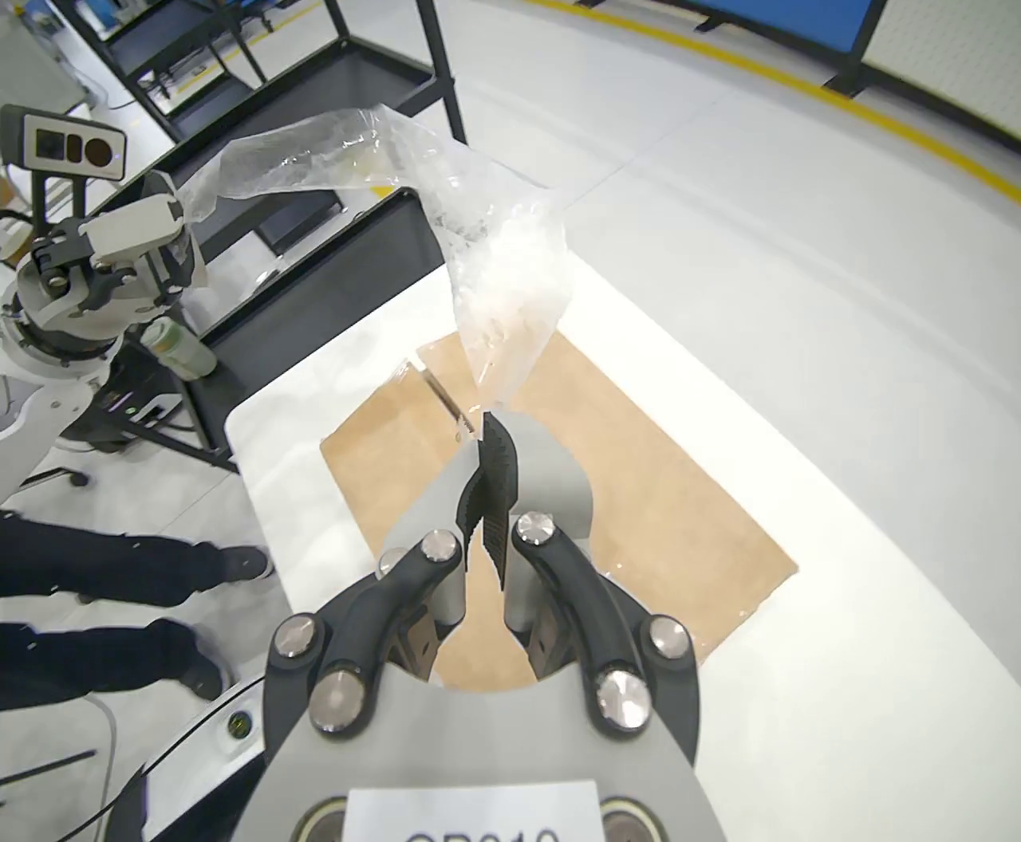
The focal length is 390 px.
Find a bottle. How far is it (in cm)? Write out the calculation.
Location: (175, 346)
Opposite edges: (164, 364), (193, 334)
Size in pixels = √((193 - 164)² + (364 - 334)²) = 42 px
True size ≈ 8.8 cm
Depth = focal length × true size / size in pixels = 390 × 8.8 / 42 = 81.7 cm
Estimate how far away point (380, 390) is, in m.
0.34
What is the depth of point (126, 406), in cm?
118.2
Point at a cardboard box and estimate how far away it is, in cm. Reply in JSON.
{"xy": [672, 536], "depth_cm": 25.6}
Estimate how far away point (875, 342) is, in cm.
101.3
